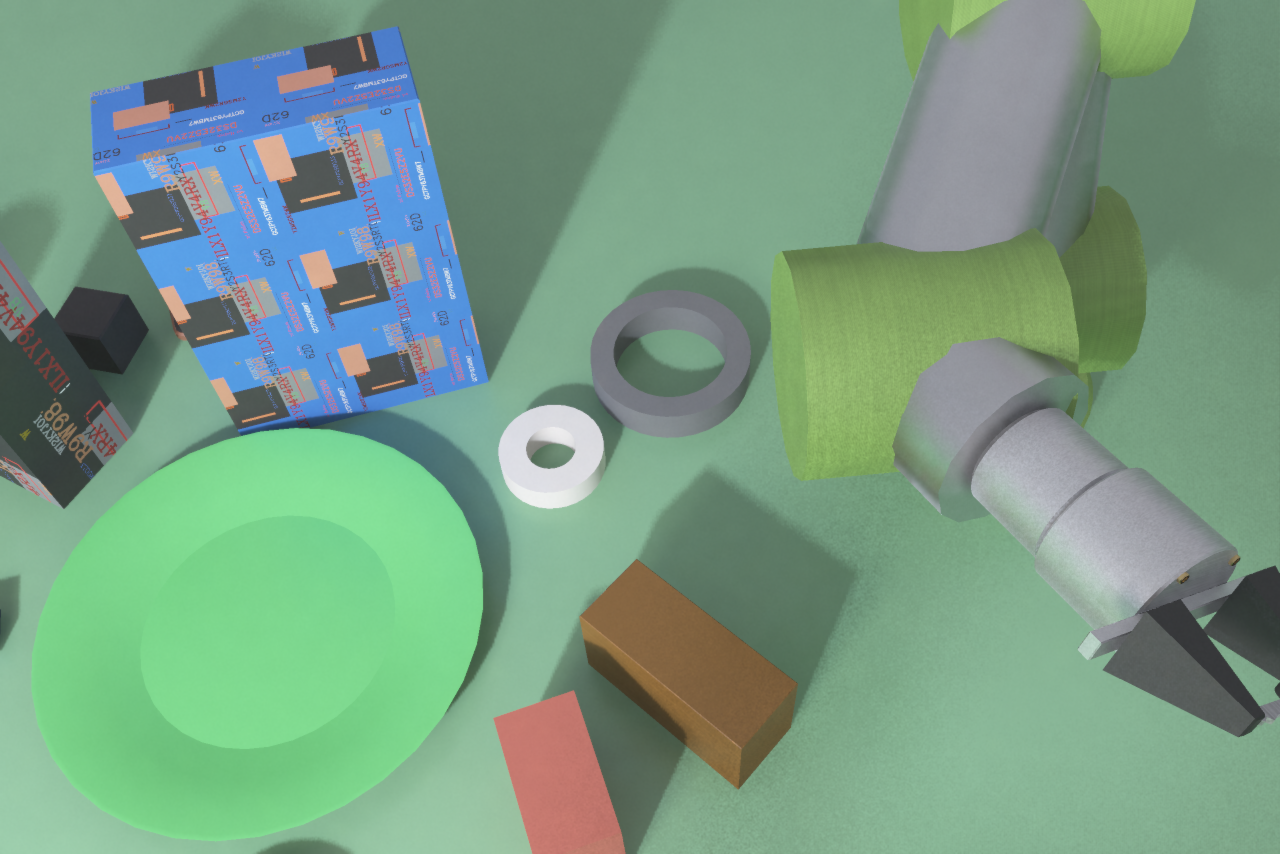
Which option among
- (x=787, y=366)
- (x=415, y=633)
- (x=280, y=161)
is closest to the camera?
(x=787, y=366)

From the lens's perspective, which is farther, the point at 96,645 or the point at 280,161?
the point at 96,645

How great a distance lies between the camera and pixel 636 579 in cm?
66.1

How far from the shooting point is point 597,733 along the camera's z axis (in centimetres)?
67.9

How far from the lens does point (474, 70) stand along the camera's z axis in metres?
1.011

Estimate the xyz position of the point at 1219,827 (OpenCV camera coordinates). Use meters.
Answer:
(0.306, 0.212, 0.635)

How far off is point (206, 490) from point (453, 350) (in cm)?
18.0

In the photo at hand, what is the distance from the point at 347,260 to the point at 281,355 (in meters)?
0.088

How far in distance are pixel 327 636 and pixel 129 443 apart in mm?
214

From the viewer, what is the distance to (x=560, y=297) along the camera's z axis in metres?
0.864

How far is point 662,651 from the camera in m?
0.636

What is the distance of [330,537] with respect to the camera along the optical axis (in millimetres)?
755

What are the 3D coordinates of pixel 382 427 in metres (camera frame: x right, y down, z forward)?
(-0.173, 0.000, 0.806)

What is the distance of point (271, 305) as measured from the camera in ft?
2.323

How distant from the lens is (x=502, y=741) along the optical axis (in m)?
0.607

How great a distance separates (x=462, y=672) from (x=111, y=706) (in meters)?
0.204

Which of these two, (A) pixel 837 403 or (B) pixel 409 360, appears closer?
(A) pixel 837 403

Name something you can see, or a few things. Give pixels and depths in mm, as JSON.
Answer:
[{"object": "plate", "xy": [257, 634], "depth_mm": 719}]
